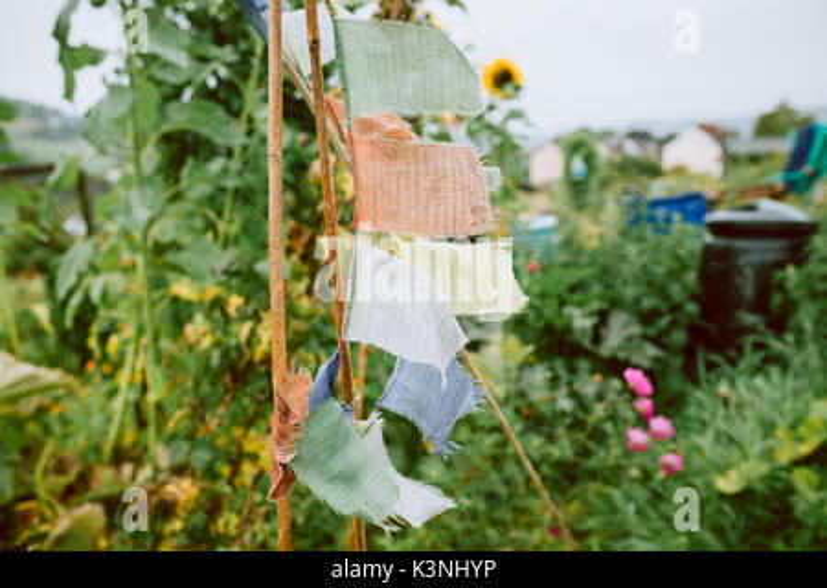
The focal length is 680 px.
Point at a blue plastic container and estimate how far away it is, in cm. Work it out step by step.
Pixel: (671, 210)
Edge pixels: (633, 215), (708, 206)
Size in pixels = √((708 - 633)² + (215 - 206)²) = 76 px
True size ≈ 43.5 cm
Depth = focal length × true size / size in pixels = 680 × 43.5 / 76 = 389.2 cm
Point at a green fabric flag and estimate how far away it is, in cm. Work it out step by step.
Pixel: (403, 70)
Edge pixels: (337, 50), (480, 92)
Size in pixels = √((480 - 337)² + (92 - 50)²) = 149 px
True size ≈ 16.0 cm
Depth = focal length × true size / size in pixels = 680 × 16.0 / 149 = 73.0 cm
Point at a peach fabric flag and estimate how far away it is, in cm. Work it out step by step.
Pixel: (414, 180)
Edge pixels: (328, 107), (489, 226)
Size in pixels = √((489 - 328)² + (226 - 107)²) = 200 px
True size ≈ 22.8 cm
Depth = focal length × true size / size in pixels = 680 × 22.8 / 200 = 77.5 cm
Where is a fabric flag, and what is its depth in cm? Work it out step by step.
Pixel: (361, 471)
Edge pixels: (305, 430), (425, 520)
Size in pixels = √((425 - 305)² + (520 - 430)²) = 150 px
True size ≈ 17.2 cm
Depth = focal length × true size / size in pixels = 680 × 17.2 / 150 = 78.0 cm
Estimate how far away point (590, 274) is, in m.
2.961
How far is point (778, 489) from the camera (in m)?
1.919
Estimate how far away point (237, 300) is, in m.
1.596
